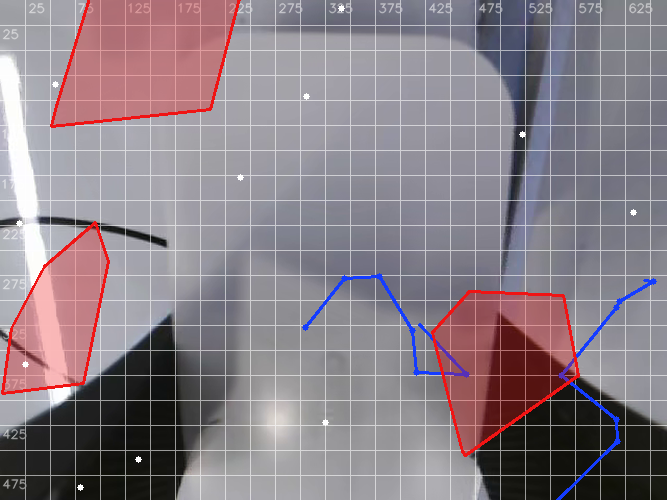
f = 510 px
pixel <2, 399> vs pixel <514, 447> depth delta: 0.061 m
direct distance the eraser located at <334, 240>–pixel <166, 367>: 0.038 m
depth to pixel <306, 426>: 0.100 m
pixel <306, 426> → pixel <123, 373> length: 0.036 m
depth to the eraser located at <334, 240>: 0.091 m
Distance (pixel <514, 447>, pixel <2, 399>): 0.143 m
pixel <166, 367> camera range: 0.092 m
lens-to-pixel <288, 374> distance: 0.097 m
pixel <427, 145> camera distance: 0.087 m
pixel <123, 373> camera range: 0.085 m
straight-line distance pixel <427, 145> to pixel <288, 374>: 0.050 m
